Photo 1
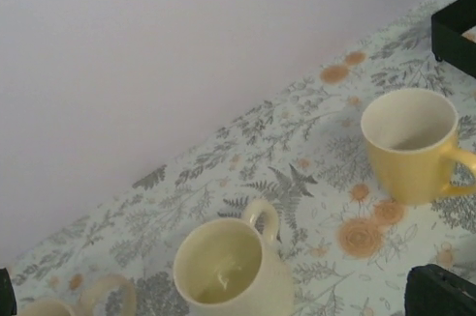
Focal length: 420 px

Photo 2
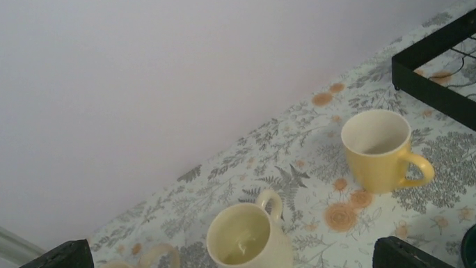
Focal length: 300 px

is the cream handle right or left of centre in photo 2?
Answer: left
